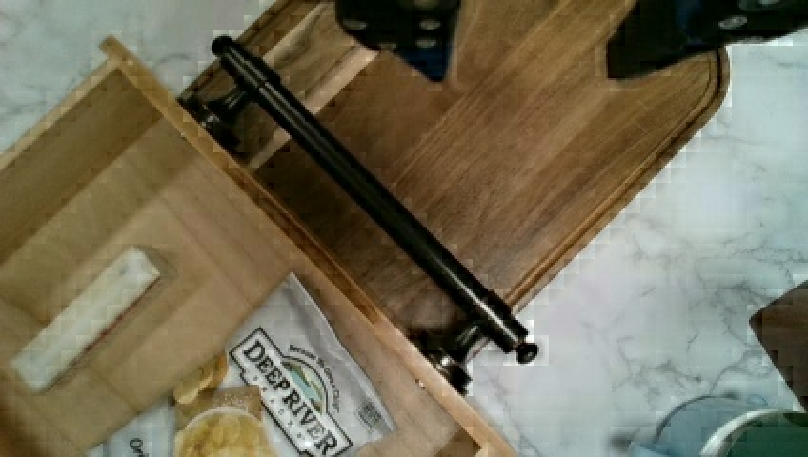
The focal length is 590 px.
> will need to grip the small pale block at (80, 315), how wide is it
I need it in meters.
0.031 meters.
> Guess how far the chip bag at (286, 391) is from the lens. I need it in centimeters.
39.5 centimeters.
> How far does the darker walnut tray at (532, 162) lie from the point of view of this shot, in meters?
0.460 meters.
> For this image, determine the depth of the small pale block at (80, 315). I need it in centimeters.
40.3 centimeters.
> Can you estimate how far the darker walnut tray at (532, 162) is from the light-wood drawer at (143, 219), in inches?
11.8 inches.
